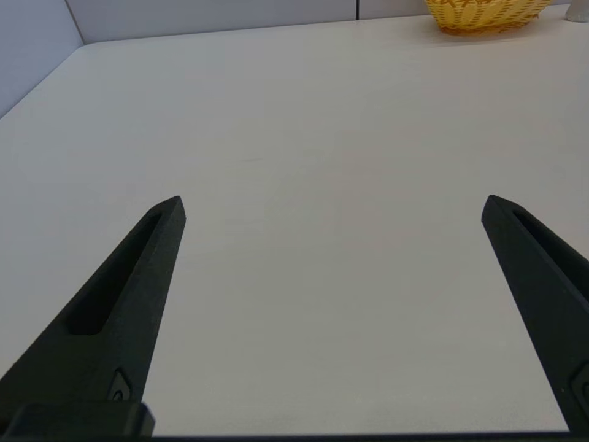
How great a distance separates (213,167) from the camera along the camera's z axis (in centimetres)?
33.0

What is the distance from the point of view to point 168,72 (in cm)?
50.3

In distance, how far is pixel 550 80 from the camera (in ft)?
1.29

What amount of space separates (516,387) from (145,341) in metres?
0.16

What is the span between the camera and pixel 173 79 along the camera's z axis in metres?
0.48

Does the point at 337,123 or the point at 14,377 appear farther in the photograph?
the point at 337,123

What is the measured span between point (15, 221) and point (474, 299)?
1.052 ft

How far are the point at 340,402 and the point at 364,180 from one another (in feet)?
0.55

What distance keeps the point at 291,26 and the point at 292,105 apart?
259 mm

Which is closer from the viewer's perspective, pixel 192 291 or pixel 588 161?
pixel 192 291

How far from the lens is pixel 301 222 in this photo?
0.880 feet

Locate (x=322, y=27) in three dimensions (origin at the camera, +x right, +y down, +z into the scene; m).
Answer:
(0.042, -0.284, 0.583)

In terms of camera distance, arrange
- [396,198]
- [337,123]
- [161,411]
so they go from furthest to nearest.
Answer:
1. [337,123]
2. [396,198]
3. [161,411]

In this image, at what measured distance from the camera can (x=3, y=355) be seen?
0.696 ft

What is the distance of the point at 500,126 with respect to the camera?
33.6 centimetres

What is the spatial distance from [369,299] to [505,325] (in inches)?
2.74

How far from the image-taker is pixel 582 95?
36.4 cm

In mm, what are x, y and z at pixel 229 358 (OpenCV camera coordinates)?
(-32, 69, 198)

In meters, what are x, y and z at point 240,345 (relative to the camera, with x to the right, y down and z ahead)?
(-0.028, 0.064, 0.203)

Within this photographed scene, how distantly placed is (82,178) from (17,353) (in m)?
0.17

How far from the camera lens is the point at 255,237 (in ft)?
0.86

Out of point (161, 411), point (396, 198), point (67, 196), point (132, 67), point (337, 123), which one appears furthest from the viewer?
point (132, 67)

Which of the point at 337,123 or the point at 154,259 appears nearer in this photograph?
the point at 154,259
